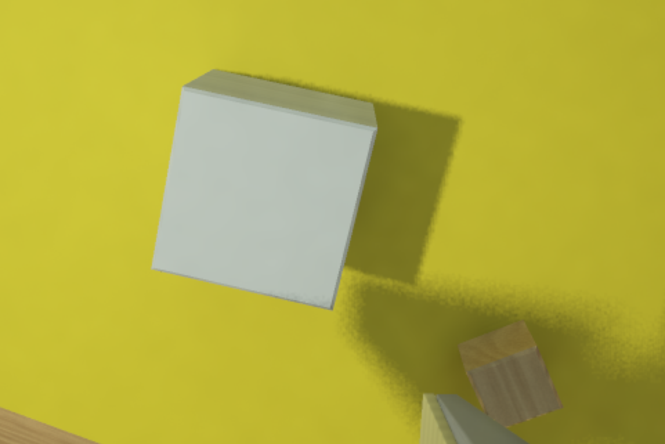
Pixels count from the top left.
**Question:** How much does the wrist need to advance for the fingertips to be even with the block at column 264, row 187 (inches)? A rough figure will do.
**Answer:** Around 4 inches forward.

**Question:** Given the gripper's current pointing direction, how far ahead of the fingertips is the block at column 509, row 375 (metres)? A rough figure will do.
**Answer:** 0.11 metres along the approach axis.

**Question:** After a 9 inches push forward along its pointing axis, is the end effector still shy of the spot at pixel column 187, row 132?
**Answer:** No.

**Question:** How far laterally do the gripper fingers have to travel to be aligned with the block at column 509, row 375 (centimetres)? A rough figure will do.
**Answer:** Close to 10 centimetres right.

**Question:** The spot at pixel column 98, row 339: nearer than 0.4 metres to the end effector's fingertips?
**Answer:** Yes.

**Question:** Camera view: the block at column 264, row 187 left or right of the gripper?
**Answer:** Confirmed: right.

